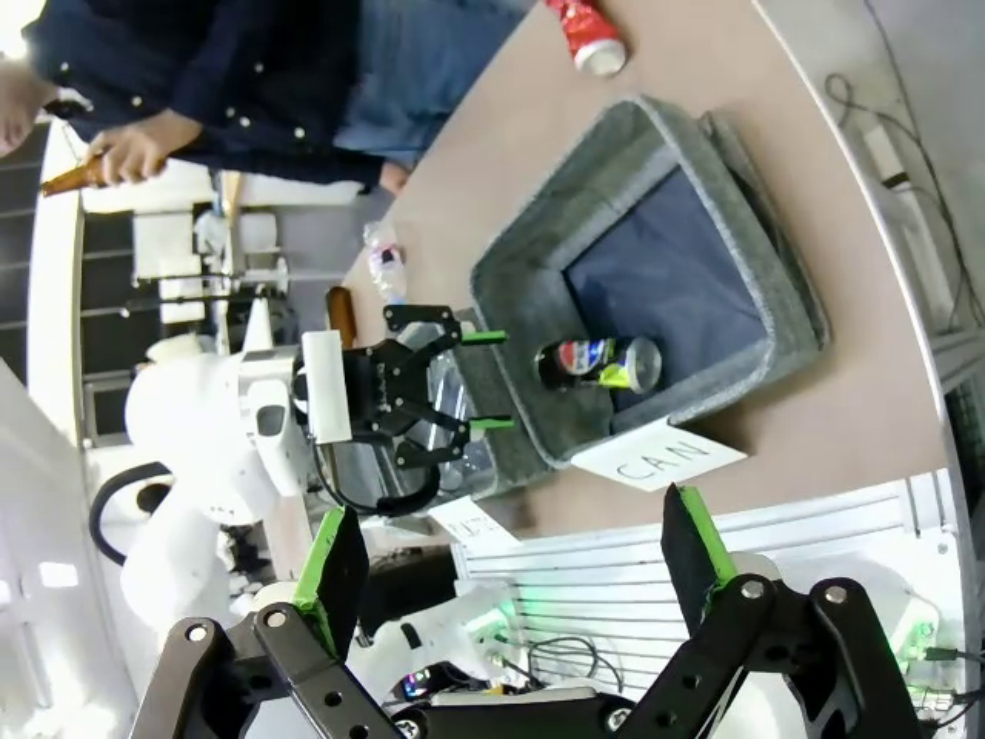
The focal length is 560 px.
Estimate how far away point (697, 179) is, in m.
0.328
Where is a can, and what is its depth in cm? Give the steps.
Pixel: (601, 362)
Endpoints: (597, 341), (597, 385)
Size in the image = 385 − 341 = 44 px
Real size ≈ 4.1 cm
Distance = focal length × real size ÷ size in the image = 560 × 4.1 ÷ 44 = 52.2 cm
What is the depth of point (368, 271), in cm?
109.8
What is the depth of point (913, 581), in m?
0.406
